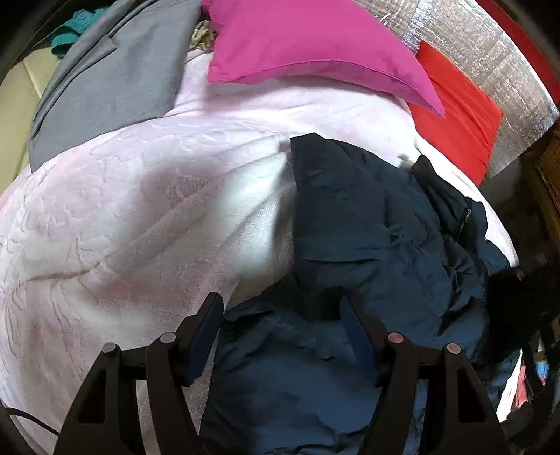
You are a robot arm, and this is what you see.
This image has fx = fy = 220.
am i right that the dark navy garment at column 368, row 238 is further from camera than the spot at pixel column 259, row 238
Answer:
No
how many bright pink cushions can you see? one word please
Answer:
one
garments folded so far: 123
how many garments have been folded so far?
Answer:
123 garments
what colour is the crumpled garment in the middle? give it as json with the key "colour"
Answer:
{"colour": "dark navy"}
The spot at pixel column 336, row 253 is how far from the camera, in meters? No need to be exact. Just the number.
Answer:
0.13
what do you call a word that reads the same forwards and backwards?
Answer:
a palindrome
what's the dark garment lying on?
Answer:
a bed with pale bedding
